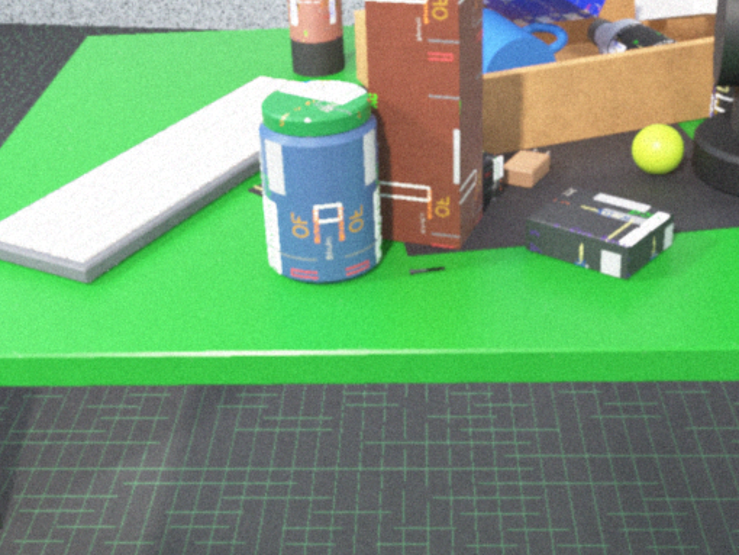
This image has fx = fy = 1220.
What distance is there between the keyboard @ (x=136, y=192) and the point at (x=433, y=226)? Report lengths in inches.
The keyboard @ (x=136, y=192) and the point at (x=433, y=226) are 10.7 inches apart.

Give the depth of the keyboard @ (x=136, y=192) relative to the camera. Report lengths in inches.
The camera sees the keyboard @ (x=136, y=192) at a depth of 41.6 inches.

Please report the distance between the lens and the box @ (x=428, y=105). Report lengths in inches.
The box @ (x=428, y=105) is at a depth of 36.4 inches.

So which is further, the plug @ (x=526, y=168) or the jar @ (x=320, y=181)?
Of the plug @ (x=526, y=168) and the jar @ (x=320, y=181), the one farther from the camera is the plug.

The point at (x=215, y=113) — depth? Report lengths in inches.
The point at (x=215, y=113) appears at a camera distance of 48.2 inches.

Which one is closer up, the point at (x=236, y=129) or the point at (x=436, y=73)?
Comparing the point at (x=236, y=129) and the point at (x=436, y=73), the smaller distance from the camera belongs to the point at (x=436, y=73).

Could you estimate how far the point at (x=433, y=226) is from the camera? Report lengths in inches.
The z-distance from the camera to the point at (x=433, y=226) is 38.2 inches.

